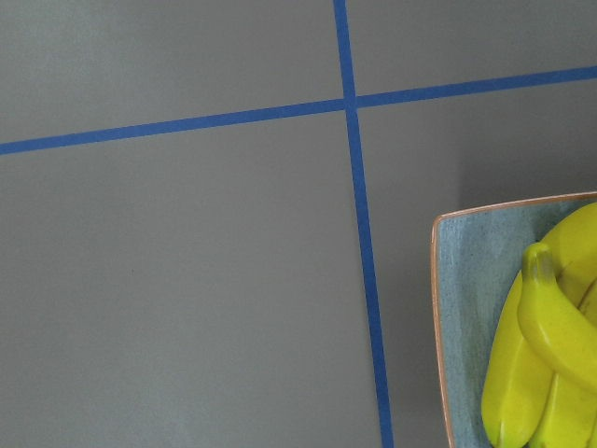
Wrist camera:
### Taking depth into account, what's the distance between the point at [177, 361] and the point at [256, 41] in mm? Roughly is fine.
291

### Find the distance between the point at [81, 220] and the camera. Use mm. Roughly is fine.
393

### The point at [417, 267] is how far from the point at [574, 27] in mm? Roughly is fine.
236

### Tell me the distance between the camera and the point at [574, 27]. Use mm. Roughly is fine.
355

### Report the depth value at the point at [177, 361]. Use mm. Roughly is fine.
389

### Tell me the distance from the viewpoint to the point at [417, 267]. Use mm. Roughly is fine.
370

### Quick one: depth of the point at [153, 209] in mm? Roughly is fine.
387

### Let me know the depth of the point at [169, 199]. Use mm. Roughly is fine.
386

